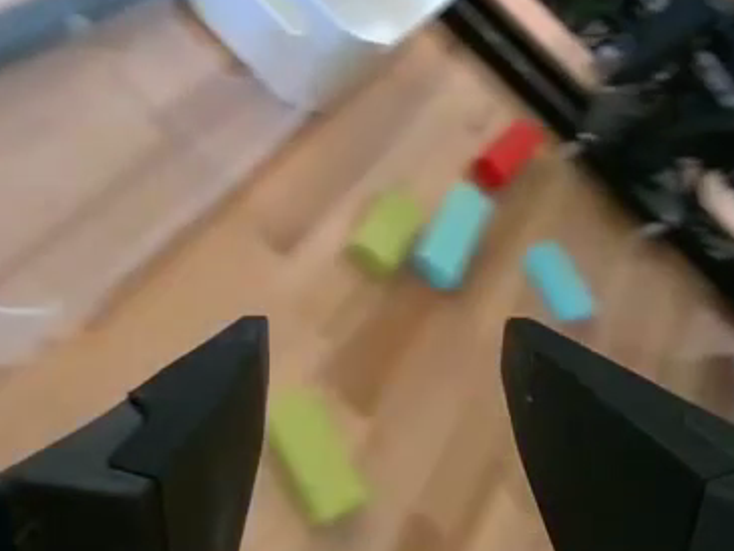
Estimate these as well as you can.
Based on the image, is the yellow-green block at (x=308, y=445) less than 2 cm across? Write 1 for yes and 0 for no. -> 0
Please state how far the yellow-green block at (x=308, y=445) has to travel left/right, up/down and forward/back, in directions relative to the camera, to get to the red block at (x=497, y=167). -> 14 cm to the right / 15 cm up / 19 cm forward
